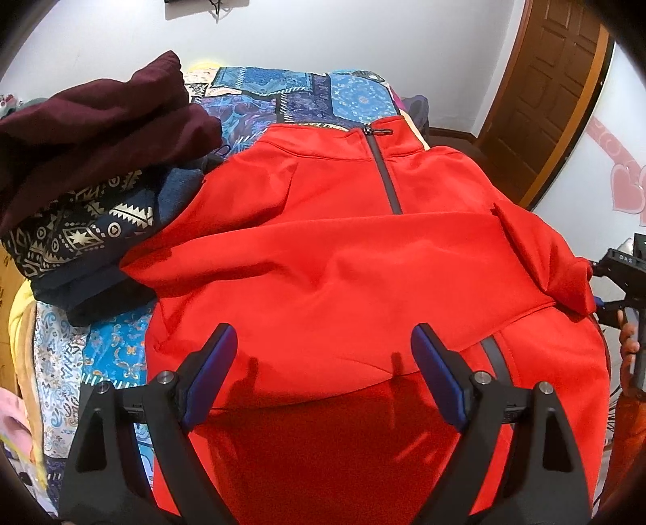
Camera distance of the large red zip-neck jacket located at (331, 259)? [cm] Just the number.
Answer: 21.2
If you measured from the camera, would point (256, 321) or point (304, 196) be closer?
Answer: point (256, 321)
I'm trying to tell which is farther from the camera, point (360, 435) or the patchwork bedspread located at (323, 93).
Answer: patchwork bedspread located at (323, 93)
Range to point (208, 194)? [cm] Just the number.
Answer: 19.0
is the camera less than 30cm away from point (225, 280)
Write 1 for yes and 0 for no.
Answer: 1
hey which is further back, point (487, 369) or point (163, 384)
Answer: point (487, 369)
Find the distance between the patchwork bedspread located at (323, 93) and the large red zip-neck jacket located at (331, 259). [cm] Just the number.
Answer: 47.9
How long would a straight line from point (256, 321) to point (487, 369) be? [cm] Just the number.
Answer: 17.0
